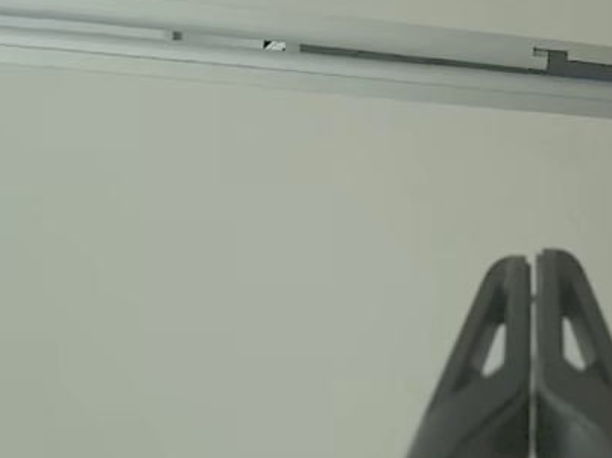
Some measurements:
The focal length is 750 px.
Question: Is the spot at pixel <485, 114> farther from the camera than the spot at pixel <66, 448>, or is it the other way around?
Answer: the spot at pixel <66, 448>

Question: depth of the spot at pixel <318, 207>
Answer: about 83.1 cm

Question: Estimate the camera's range to the spot at pixel <236, 84>.
Answer: about 80.7 cm

Question: Give an estimate of the distance between the spot at pixel <79, 8> and the spot at pixel <66, 448>.
Answer: about 51.6 cm

Question: Range to the spot at pixel <111, 138>?
Answer: about 85.1 cm

Question: 200 cm — is the spot at pixel <79, 8> closer than that to the camera? (yes/no)
Answer: yes

Question: is the spot at pixel <474, 64> further away than 32 cm from cam
(yes/no)
Answer: yes

